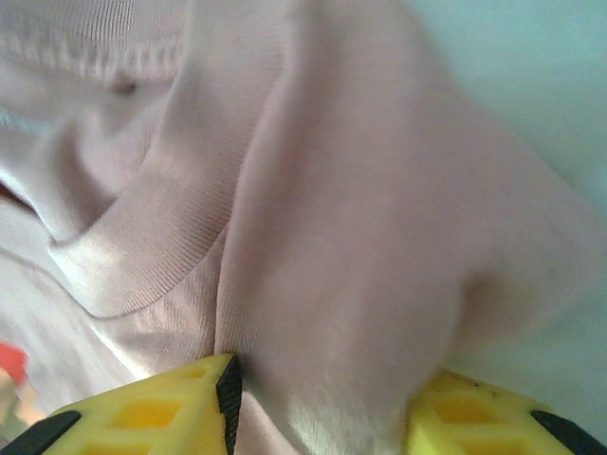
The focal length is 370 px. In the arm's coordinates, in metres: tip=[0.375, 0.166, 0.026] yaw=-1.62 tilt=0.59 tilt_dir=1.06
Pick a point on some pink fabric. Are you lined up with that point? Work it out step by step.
Pink fabric: at (296, 201)
Where the gripper would land: (306, 372)
Error right in the image ≈ -0.004 m
Error up in the image ≈ 0.043 m
Image right, in the arm's axes = (cos(yaw), sin(yaw)) = (cos(-1.62), sin(-1.62)) = (-0.049, -0.999)
Image up, in the arm's axes = (-sin(yaw), cos(yaw)) = (0.999, -0.049)
Move = error right * image right + error up * image up = -0.004 * (-0.049, -0.999) + 0.043 * (0.999, -0.049) = (0.043, 0.002) m
Target = tip + move = (0.375, 0.166) + (0.043, 0.002) = (0.418, 0.168) m
Distance to move = sqrt(0.043^2 + 0.002^2) = 0.043 m
Lined up (within 0.02 m)? 0.043 >= 0.02, so no
